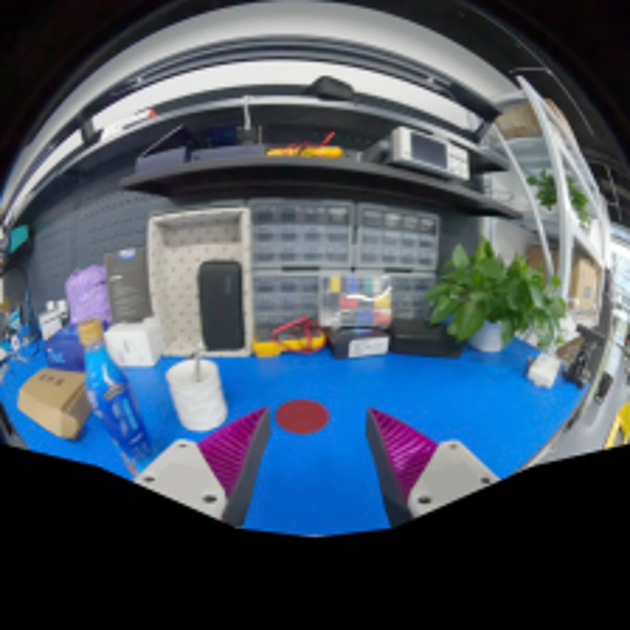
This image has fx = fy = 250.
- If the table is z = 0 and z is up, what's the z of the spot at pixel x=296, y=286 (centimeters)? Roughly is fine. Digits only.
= 15
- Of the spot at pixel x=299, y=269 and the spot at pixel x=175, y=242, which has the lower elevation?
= spot at pixel x=299, y=269
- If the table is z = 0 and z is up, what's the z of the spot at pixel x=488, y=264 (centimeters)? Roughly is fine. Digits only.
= 26
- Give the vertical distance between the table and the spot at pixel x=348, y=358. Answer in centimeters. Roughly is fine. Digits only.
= 0
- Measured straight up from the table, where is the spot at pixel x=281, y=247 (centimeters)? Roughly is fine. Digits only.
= 26
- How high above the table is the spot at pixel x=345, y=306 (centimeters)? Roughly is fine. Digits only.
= 11
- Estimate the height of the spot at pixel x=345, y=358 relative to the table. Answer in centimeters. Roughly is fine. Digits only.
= 0
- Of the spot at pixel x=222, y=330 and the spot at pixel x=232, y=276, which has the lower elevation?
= spot at pixel x=222, y=330
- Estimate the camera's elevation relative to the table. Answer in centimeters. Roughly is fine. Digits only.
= 28
